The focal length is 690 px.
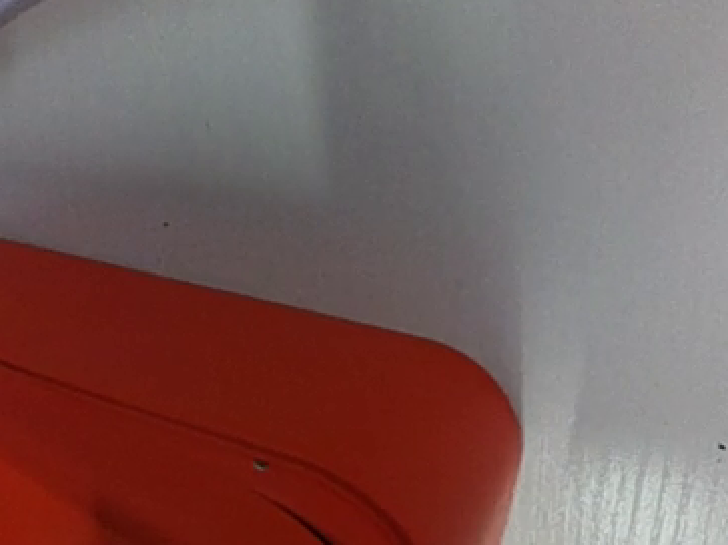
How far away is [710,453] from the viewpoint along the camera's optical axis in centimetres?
11.0

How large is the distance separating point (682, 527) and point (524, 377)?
0.043 m

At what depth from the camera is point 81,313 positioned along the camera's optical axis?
131 mm

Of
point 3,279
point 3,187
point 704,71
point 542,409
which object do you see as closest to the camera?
point 704,71

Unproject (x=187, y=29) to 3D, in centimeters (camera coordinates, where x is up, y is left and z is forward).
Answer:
(5.0, 3.5, 13.2)

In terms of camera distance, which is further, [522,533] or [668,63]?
[522,533]

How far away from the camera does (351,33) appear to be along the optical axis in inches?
4.68

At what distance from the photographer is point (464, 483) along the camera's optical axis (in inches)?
3.96

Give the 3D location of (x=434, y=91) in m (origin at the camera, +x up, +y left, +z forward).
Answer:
(0.031, -0.012, 0.116)

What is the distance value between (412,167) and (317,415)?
0.154 feet

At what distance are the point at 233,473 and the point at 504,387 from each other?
2.21 inches

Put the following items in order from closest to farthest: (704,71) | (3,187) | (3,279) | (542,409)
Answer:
(704,71)
(542,409)
(3,279)
(3,187)

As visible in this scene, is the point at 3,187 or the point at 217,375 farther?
the point at 3,187

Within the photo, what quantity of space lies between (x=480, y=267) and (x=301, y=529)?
59 millimetres

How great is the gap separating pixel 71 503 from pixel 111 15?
0.105 metres

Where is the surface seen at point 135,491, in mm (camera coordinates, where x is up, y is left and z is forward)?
(-28, 30, 83)

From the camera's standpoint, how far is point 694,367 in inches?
4.26

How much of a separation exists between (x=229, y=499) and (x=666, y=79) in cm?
9.0

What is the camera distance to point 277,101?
12.9 cm

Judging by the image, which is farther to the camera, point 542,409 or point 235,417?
point 542,409

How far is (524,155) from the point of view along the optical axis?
11.3 centimetres

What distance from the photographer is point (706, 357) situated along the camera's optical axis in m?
0.107

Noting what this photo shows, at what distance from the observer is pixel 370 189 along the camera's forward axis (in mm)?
125
